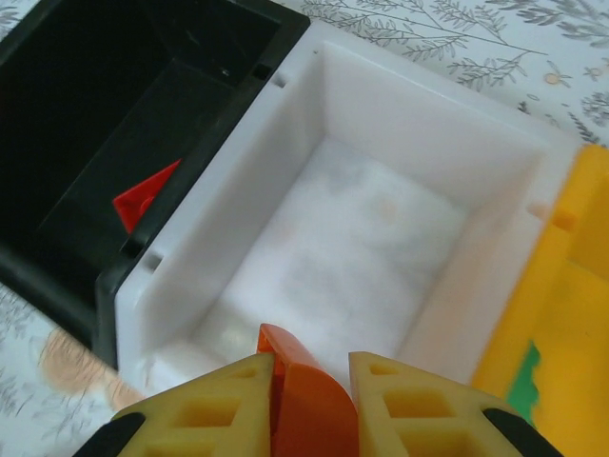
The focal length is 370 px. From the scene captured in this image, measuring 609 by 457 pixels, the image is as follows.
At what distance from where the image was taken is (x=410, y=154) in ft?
0.657

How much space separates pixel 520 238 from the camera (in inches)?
5.18

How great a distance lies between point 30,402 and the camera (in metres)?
0.200

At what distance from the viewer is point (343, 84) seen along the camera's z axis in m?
0.183

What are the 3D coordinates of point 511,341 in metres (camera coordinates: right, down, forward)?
(0.067, 0.037, 0.121)

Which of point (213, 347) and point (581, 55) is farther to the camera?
point (581, 55)

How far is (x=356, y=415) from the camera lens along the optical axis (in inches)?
2.96

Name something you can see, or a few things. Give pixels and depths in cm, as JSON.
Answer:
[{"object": "orange lego", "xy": [297, 376], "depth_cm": 7.8}, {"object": "yellow bin", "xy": [576, 287], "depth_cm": 19.7}, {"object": "white bin", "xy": [381, 239], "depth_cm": 21.1}, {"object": "black bin", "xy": [87, 114], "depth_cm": 21.5}]

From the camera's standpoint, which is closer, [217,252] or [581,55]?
[217,252]

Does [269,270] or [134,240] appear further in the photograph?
[269,270]

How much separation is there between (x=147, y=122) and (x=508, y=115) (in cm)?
20.7

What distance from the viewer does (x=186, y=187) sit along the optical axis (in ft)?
0.471

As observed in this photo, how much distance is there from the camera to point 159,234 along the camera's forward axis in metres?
0.139

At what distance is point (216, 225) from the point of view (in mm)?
151

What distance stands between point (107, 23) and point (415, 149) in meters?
0.179

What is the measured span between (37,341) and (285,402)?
0.660 feet

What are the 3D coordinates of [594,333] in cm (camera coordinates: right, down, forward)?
(14.9, 5.5, 19.1)

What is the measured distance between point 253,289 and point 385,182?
0.099 meters
